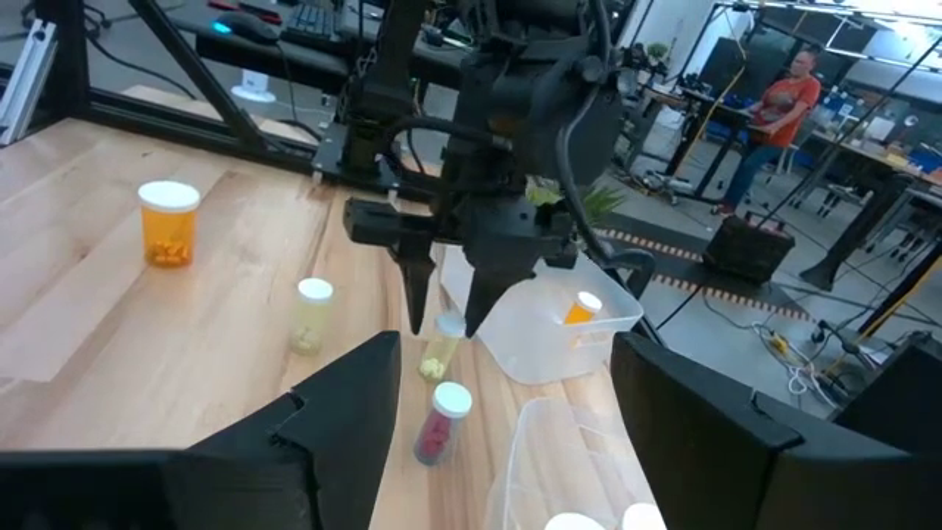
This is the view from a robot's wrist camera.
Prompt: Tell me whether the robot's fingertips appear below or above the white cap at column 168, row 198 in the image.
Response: The robot's fingertips appear below the white cap at column 168, row 198 in the image.

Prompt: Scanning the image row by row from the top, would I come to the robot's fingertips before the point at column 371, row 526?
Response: Yes.

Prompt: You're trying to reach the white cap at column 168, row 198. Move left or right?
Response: Left for the white cap at column 168, row 198.

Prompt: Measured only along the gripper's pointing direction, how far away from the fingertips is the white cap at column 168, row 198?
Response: 0.29 m more.

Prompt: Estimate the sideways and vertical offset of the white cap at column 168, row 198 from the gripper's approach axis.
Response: The gripper should go 0.26 m left and 0.03 m down.

